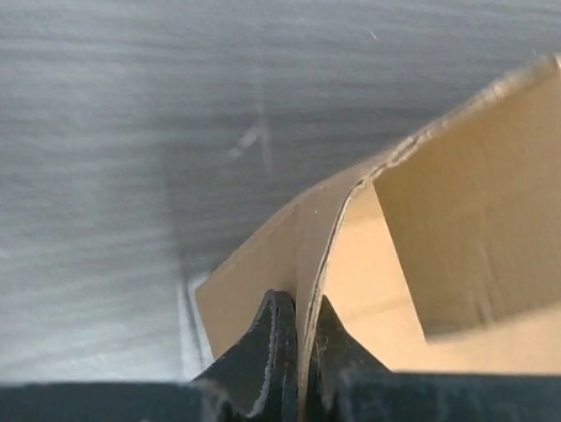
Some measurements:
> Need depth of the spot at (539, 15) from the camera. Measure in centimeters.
37.5 centimeters
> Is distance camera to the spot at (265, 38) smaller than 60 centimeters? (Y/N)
Y
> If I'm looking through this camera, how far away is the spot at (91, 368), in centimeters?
23.8 centimeters
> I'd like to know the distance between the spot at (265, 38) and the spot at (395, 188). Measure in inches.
5.5 inches
